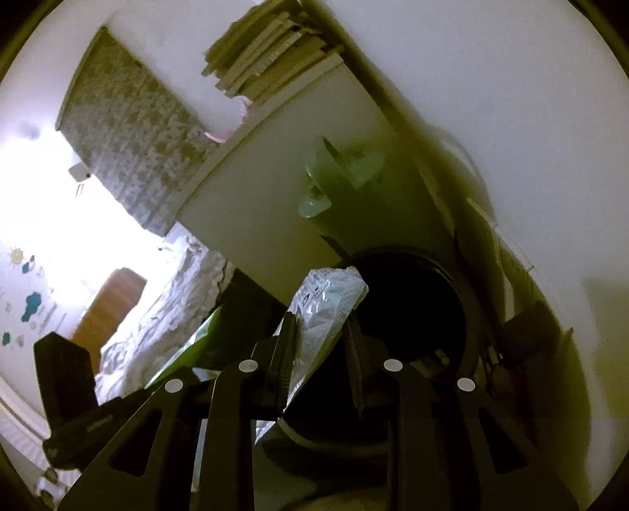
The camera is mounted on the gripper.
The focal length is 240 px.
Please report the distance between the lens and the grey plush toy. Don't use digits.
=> grey plush toy not found
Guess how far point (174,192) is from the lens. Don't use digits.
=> one hundred seventy-seven centimetres
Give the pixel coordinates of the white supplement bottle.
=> no white supplement bottle visible
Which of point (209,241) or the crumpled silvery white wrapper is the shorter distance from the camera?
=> the crumpled silvery white wrapper
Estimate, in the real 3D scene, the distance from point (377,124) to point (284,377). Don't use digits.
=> fifty-one centimetres
